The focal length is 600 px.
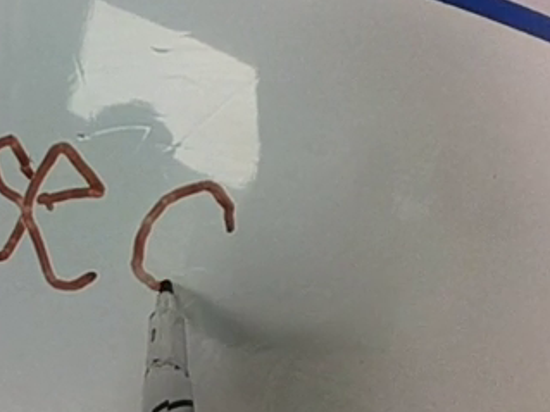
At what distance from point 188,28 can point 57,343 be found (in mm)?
88

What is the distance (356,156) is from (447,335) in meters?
0.05

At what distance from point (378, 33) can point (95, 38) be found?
0.214ft

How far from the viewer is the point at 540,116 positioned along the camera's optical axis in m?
0.13

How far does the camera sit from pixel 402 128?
0.13 m

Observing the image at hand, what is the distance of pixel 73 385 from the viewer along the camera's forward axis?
15.0cm

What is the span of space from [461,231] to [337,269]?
31 mm

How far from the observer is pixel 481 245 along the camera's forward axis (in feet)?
0.45

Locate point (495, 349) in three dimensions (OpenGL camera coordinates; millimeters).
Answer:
(57, -36, -144)

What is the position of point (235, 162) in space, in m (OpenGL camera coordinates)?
(-0.009, 0.010, -0.136)

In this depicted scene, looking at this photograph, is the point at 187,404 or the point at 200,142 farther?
the point at 200,142

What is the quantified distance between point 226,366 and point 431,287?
0.178 ft

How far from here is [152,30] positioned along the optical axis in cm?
13.0

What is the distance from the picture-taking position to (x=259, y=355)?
0.15m

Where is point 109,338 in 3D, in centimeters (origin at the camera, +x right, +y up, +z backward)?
(-4.2, -3.5, -14.7)

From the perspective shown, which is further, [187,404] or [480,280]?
[480,280]

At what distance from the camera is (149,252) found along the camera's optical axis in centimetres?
14.1

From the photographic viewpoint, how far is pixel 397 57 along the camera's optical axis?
129mm

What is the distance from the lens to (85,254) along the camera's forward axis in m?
0.14

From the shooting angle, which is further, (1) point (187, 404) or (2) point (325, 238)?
(2) point (325, 238)
